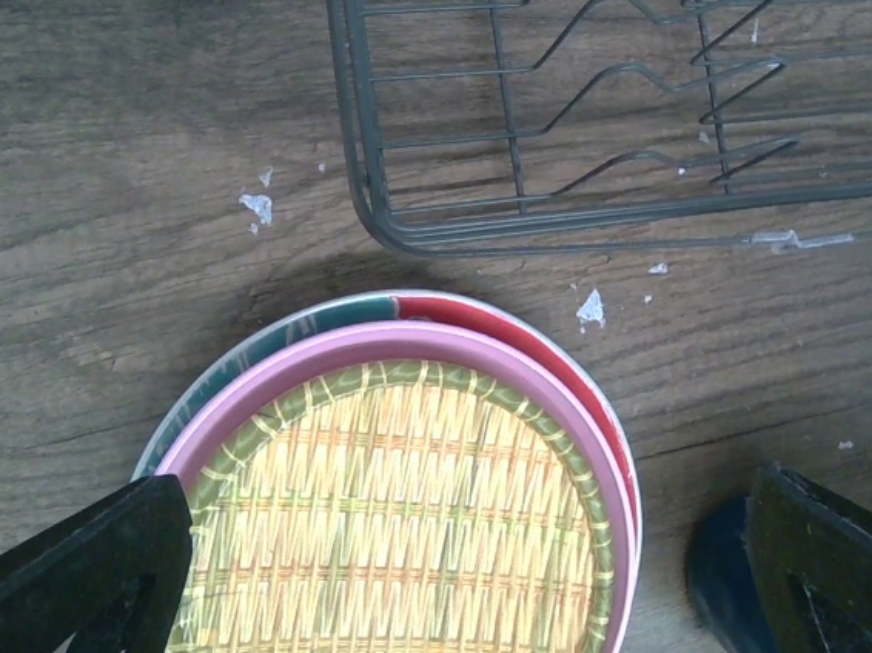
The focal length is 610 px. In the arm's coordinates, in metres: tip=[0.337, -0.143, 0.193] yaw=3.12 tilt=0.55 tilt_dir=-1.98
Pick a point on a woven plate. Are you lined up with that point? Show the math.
Woven plate: pixel (401, 505)
Going straight down, the gripper lands at: (383, 402)
Error right in the image ≈ 0.008 m
Error up in the image ≈ -0.043 m
Image right, in the arm's axes = (cos(yaw), sin(yaw)) = (cos(3.12), sin(3.12)) = (-1.000, 0.022)
Image up, in the arm's axes = (-sin(yaw), cos(yaw)) = (-0.022, -1.000)
Move = error right × image right + error up × image up = 0.008 × (-1.000, 0.022) + (-0.043) × (-0.022, -1.000) = (-0.007, 0.043) m
New position = tip + move = (0.337, -0.143) + (-0.007, 0.043) = (0.330, -0.100) m
Distance to move = √((-0.007)² + 0.043²) = 0.044 m
Lined up (within 0.02 m)? 0.044 ≥ 0.02, so no
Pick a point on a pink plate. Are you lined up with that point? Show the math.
Pink plate: pixel (376, 341)
Going straight down, the gripper lands at: (383, 402)
Error right in the image ≈ -0.003 m
Error up in the image ≈ 0.024 m
Image right, in the arm's axes = (cos(yaw), sin(yaw)) = (cos(3.12), sin(3.12)) = (-1.000, 0.022)
Image up, in the arm's axes = (-sin(yaw), cos(yaw)) = (-0.022, -1.000)
Move = error right × image right + error up × image up = -0.003 × (-1.000, 0.022) + 0.024 × (-0.022, -1.000) = (0.002, -0.024) m
New position = tip + move = (0.337, -0.143) + (0.002, -0.024) = (0.339, -0.167) m
Distance to move = √(0.002² + (-0.024)²) = 0.024 m
Lined up (within 0.02 m)? 0.024 ≥ 0.02, so no
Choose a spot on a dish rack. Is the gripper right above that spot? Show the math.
Dish rack: pixel (561, 82)
Going straight down, the gripper lands at: (383, 402)
Error right in the image ≈ 0.091 m
Error up in the image ≈ 0.151 m
Image right, in the arm's axes = (cos(yaw), sin(yaw)) = (cos(3.12), sin(3.12)) = (-1.000, 0.022)
Image up, in the arm's axes = (-sin(yaw), cos(yaw)) = (-0.022, -1.000)
Move = error right × image right + error up × image up = 0.091 × (-1.000, 0.022) + 0.151 × (-0.022, -1.000) = (-0.094, -0.149) m
New position = tip + move = (0.337, -0.143) + (-0.094, -0.149) = (0.243, -0.292) m
Distance to move = √((-0.094)² + (-0.149)²) = 0.176 m
Lined up (within 0.02 m)? 0.176 ≥ 0.02, so no
